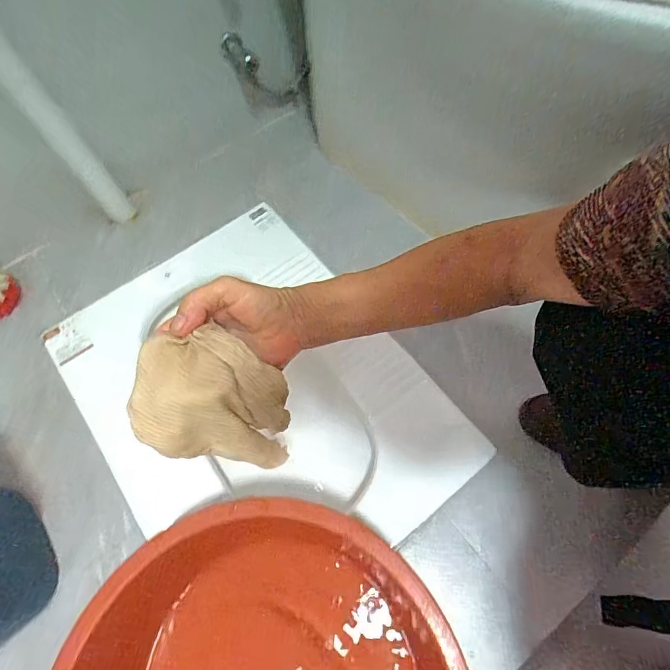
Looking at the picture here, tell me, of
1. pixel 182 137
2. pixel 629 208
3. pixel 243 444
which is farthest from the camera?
pixel 182 137

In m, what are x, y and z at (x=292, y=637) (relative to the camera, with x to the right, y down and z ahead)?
(-0.049, 0.353, 0.485)

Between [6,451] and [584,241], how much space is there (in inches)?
28.21

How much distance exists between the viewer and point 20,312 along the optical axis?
0.705 metres

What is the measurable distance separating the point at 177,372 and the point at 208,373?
0.024 metres

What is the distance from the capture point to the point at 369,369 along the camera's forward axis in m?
0.611

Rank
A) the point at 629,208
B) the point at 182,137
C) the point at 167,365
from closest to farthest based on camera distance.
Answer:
the point at 629,208 → the point at 167,365 → the point at 182,137

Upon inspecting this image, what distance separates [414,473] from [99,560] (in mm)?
425

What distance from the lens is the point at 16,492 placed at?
550 mm

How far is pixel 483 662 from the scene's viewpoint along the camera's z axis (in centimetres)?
47.5

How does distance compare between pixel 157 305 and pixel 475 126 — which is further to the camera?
pixel 157 305

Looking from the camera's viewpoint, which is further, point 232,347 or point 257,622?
point 257,622

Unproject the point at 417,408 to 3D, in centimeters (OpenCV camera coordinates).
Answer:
(11.9, 10.7, 60.3)

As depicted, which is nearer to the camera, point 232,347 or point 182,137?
point 232,347

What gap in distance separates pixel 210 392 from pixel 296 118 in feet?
2.634

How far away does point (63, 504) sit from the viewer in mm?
559

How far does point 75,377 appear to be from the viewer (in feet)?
2.083

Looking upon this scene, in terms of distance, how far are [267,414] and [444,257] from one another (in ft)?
0.607

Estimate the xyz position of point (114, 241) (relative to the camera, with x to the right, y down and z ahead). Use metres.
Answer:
(-0.399, -0.168, 0.752)

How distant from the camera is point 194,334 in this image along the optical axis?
29.3 cm

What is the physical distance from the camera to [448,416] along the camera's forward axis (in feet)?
1.964

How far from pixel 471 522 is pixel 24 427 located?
62.8 cm

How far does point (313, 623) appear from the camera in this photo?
49.0cm
